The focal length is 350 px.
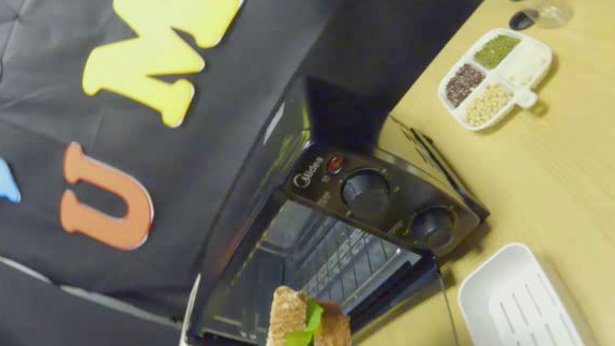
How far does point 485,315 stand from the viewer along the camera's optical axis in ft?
0.754

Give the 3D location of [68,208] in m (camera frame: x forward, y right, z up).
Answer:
(0.849, -0.713, -0.079)

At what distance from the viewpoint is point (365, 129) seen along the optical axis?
1.010 feet

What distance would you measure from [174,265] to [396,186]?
0.899 metres

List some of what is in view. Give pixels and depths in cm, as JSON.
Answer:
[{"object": "white tray", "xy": [535, 344], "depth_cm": 18.2}, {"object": "oven", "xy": [347, 242], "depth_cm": 41.6}]

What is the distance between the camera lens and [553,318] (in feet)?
0.593

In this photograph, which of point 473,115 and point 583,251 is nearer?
point 583,251

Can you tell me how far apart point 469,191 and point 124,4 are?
2.501 ft

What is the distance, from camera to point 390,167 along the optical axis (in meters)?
0.250

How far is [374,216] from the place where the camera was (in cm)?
27.0

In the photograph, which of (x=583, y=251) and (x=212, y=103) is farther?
(x=212, y=103)

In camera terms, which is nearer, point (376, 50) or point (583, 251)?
point (583, 251)

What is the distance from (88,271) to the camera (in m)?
0.972

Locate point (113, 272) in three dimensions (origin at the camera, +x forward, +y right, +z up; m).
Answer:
(0.977, -0.657, -0.348)

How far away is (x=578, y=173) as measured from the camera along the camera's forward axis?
0.235 metres

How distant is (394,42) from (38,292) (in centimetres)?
121.4

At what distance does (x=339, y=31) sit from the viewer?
62.0 centimetres

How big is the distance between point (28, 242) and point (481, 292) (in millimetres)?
1314
